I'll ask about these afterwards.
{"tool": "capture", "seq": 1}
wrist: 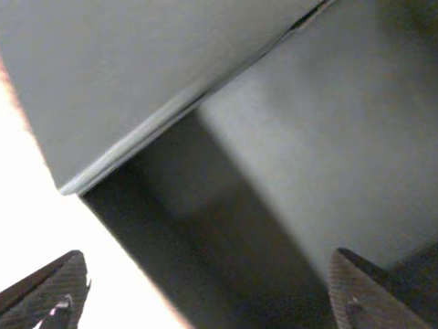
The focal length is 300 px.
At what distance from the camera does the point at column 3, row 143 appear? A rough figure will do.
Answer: about 21 centimetres
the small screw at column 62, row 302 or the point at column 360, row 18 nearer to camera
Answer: the small screw at column 62, row 302
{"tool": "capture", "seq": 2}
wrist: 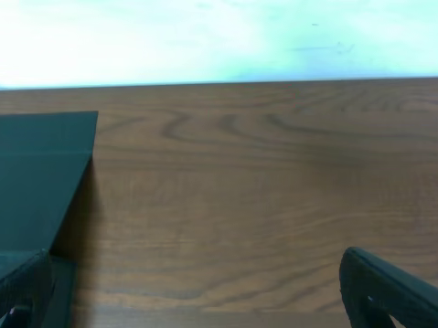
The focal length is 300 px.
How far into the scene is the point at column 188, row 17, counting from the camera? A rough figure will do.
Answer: about 41 centimetres
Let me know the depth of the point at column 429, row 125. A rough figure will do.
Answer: about 48 centimetres
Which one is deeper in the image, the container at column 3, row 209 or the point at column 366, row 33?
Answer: the point at column 366, row 33
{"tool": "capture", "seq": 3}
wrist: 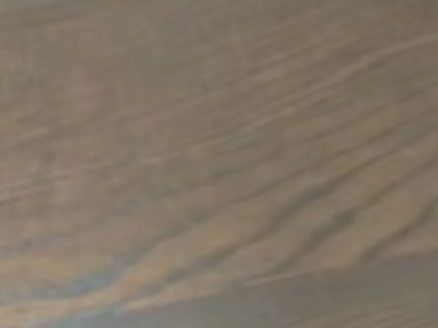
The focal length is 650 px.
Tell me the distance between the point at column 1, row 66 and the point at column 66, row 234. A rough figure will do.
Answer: about 12 centimetres
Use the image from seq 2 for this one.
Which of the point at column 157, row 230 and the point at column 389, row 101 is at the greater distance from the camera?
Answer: the point at column 389, row 101
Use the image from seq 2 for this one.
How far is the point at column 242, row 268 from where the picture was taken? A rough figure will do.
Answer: about 39 centimetres
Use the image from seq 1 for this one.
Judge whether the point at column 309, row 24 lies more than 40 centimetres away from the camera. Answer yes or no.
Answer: no
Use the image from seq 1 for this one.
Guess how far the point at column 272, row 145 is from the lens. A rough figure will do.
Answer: about 20 centimetres
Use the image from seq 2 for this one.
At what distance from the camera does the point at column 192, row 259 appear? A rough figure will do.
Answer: about 39 centimetres
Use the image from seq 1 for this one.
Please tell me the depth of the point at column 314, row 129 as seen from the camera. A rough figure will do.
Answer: about 20 centimetres
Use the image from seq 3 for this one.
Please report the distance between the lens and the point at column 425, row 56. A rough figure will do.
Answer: about 40 centimetres
